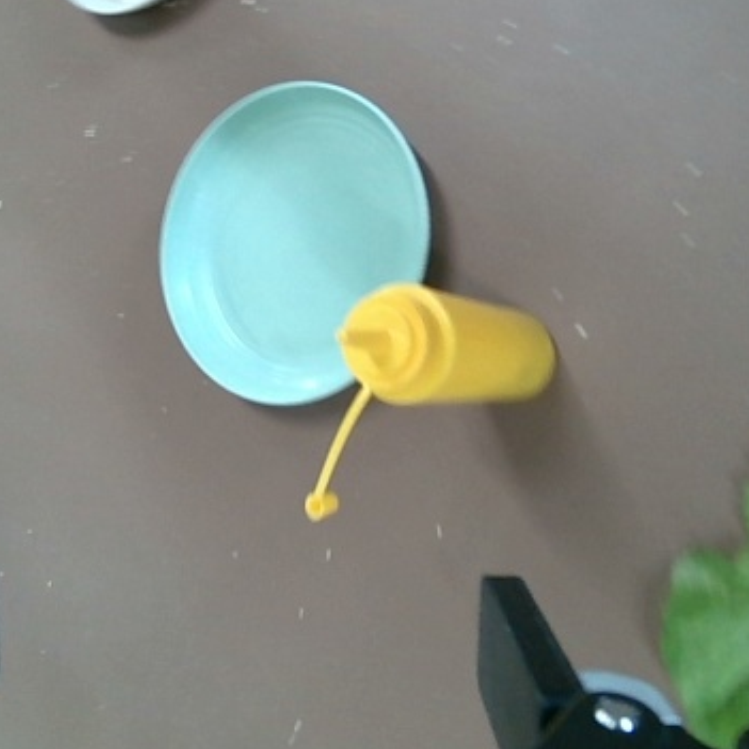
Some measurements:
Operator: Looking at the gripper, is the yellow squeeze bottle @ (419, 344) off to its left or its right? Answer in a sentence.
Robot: Horizontally, the yellow squeeze bottle @ (419, 344) is offset from the gripper to the right.
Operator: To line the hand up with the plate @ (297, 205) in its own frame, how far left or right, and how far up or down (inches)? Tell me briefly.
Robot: Go 0.5 inches right and 2.9 inches up.
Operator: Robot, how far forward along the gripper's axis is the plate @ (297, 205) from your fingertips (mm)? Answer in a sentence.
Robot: The remaining forward travel before the fingers are even with the plate @ (297, 205) is 372 millimeters.
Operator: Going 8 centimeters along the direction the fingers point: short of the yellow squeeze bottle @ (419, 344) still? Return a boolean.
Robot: True
